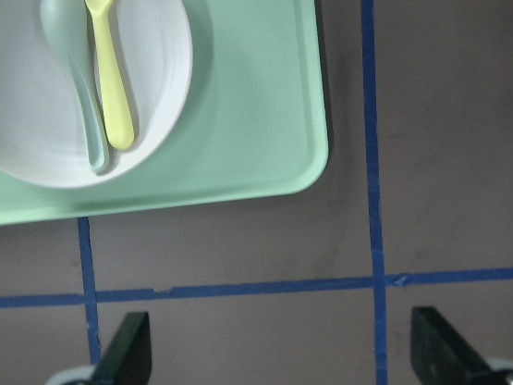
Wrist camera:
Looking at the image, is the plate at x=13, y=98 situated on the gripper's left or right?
left
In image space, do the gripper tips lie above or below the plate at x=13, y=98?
Below
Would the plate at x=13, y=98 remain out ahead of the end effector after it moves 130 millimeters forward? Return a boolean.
True
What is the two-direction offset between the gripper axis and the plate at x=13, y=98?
Left: 199 millimeters, then up: 91 millimeters
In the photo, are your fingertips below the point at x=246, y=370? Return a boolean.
False
